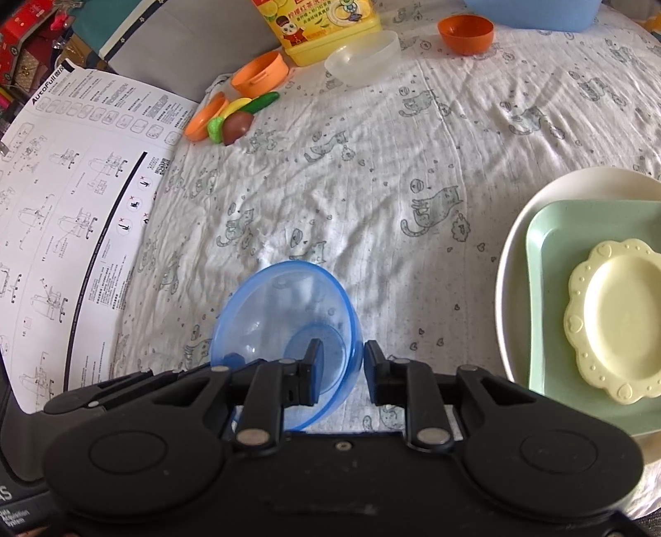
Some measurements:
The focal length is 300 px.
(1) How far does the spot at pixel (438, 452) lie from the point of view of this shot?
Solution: I'd estimate 5.2 cm.
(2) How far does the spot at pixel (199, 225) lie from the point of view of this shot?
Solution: I'd estimate 32.6 cm.
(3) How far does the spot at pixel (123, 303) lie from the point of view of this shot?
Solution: I'd estimate 39.8 cm.
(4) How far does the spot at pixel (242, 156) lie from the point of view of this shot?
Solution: I'd estimate 34.0 cm.
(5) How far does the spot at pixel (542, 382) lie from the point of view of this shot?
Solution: I'd estimate 13.0 cm.
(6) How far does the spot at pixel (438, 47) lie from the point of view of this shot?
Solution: I'd estimate 28.1 cm.
